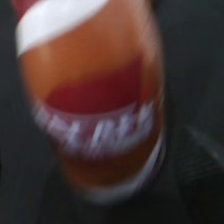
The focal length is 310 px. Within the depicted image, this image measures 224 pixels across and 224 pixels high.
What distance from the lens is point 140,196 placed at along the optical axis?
184mm

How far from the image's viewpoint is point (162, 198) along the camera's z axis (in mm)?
182

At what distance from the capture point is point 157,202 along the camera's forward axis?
0.181 m

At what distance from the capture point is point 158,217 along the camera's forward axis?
0.176 meters

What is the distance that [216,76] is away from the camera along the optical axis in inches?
9.23

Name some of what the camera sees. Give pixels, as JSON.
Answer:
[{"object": "coffee", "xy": [90, 74]}]

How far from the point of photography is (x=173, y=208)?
17.8cm

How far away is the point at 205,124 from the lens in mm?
209
